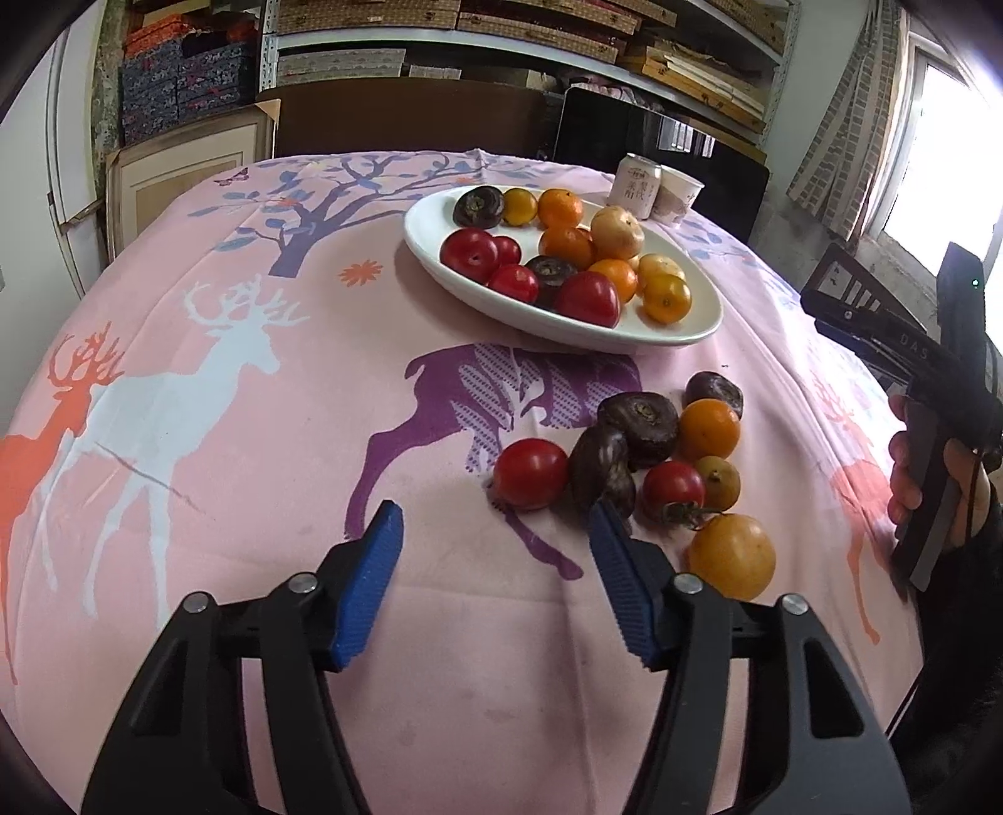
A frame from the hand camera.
Question: Which way, left or right, should the red tomato at (x=531, y=468) be dragged across the image to reach the dark brown fruit at (x=705, y=386)?
[a] right
[b] left
Answer: [a]

Question: For a robot that picked up the dark brown fruit at (x=705, y=386), which way would it carry it to reach the fruit plate at (x=430, y=224), left or right in the frame?
[a] right
[b] left
Answer: [b]

Question: Is the red tomato at (x=531, y=468) slimmer than 10 millimetres?
[a] No
[b] Yes
Answer: [a]

